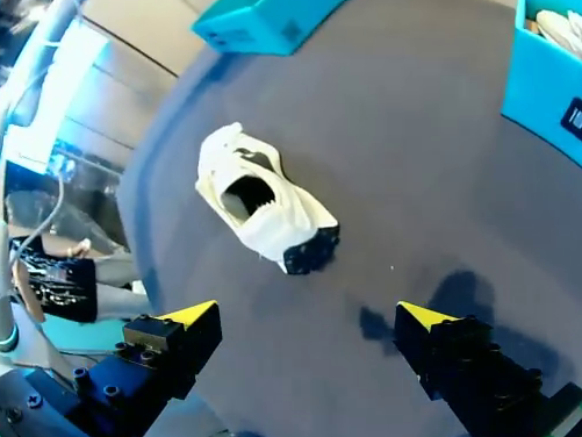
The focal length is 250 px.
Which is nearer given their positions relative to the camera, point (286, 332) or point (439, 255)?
point (439, 255)

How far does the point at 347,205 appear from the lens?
296 mm

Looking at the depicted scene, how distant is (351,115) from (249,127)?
201mm

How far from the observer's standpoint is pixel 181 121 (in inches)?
24.11

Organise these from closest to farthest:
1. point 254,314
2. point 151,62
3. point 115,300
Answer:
1. point 254,314
2. point 115,300
3. point 151,62

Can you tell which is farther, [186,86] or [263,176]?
[186,86]

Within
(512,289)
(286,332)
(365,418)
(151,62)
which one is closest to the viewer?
(512,289)

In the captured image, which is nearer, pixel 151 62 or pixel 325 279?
pixel 325 279

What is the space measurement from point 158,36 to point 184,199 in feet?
5.78

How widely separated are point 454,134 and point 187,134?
58.4 centimetres

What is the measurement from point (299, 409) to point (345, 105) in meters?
0.44

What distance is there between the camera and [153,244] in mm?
532

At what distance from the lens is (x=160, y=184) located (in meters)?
0.58

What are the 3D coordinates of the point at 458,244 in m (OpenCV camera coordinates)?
(0.177, 0.028, 0.215)

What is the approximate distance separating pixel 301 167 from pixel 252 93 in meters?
0.24

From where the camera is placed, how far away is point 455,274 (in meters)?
0.21

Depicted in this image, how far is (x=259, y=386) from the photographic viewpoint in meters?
0.30

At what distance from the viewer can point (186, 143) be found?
556 mm

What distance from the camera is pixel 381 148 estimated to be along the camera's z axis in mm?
288

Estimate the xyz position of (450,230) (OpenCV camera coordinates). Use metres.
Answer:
(0.171, 0.013, 0.224)

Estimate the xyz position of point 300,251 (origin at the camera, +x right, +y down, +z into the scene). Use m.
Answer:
(0.009, 0.033, 0.240)

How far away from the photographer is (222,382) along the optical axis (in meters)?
0.33

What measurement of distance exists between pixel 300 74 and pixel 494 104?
33.3 cm
